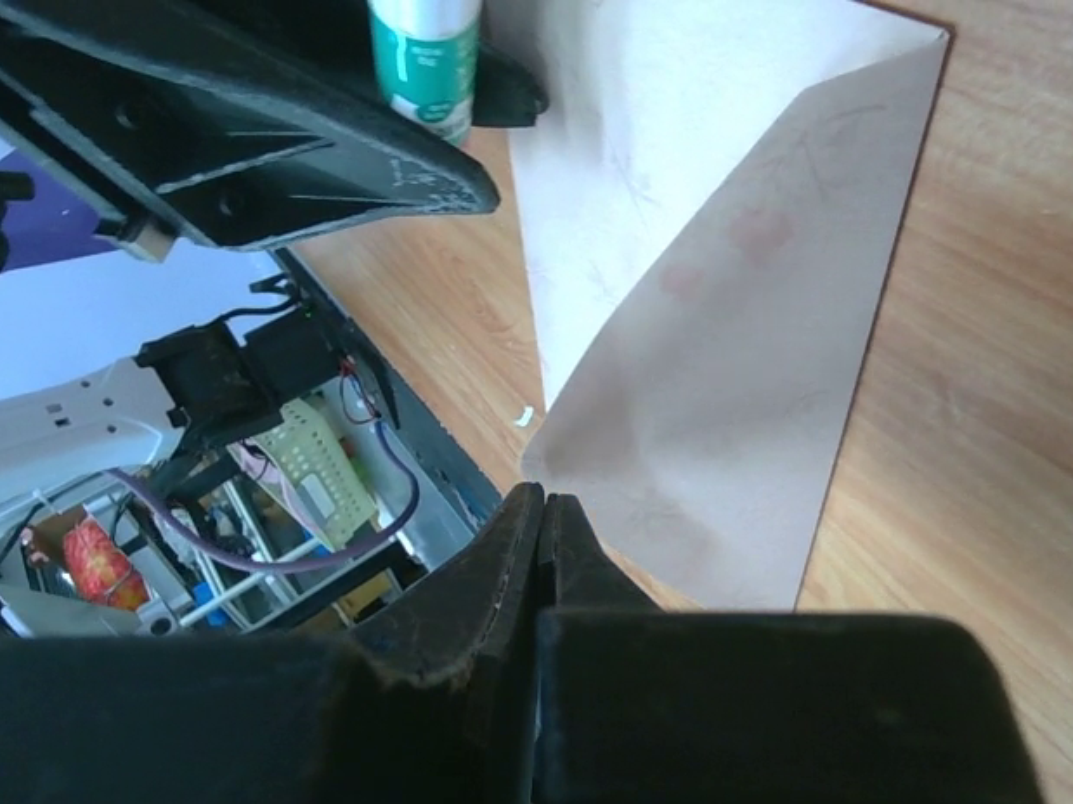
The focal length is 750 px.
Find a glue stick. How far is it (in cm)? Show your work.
Pixel: (427, 59)
Opposite edges: (377, 72), (474, 72)
Apparent span = 474 - 377 = 97 px
True span: about 1.8 cm
Distance = focal length * true span / apparent span = 750 * 1.8 / 97 = 13.9 cm
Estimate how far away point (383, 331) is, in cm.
46.8
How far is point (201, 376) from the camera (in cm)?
52.7
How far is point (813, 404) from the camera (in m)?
0.142
